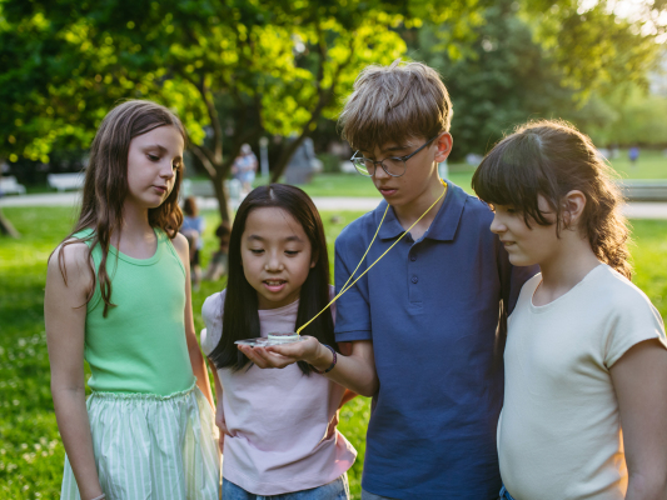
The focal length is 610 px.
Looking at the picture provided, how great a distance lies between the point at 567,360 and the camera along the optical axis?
1519 mm

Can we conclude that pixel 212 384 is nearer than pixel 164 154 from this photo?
No

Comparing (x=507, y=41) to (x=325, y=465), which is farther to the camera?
(x=507, y=41)

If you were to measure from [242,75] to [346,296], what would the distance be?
6.41m

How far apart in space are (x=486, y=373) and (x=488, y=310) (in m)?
0.19

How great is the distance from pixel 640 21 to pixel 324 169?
3269cm

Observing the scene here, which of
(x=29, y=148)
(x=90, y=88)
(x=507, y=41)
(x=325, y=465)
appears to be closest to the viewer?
(x=325, y=465)

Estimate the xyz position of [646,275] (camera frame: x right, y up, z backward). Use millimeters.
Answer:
(4220, -346, -8112)

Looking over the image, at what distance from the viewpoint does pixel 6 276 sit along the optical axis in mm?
9991

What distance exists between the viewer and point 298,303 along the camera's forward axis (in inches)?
83.1

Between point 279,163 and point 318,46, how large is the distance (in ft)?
5.18

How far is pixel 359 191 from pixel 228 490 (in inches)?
802

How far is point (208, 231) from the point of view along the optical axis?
14.3 meters

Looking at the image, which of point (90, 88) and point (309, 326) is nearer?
point (309, 326)

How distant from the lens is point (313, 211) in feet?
6.83

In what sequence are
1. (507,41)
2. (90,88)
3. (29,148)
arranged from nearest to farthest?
(90,88) → (29,148) → (507,41)

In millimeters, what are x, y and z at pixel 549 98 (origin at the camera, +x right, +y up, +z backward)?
(12626, 8865, -35217)

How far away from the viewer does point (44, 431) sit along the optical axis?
165 inches

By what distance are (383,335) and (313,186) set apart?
24.5 meters

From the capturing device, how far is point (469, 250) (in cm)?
185

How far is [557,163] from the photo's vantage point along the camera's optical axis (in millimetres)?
1585

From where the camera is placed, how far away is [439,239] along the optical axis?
185cm

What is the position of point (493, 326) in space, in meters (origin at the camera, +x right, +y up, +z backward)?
(0.49, -0.23, -1.84)
